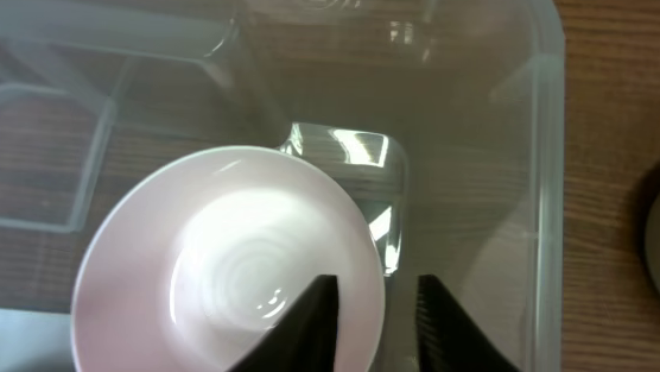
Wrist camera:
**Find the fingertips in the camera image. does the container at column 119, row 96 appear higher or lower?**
Higher

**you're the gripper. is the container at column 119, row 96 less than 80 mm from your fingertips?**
No

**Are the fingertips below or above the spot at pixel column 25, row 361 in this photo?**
Above

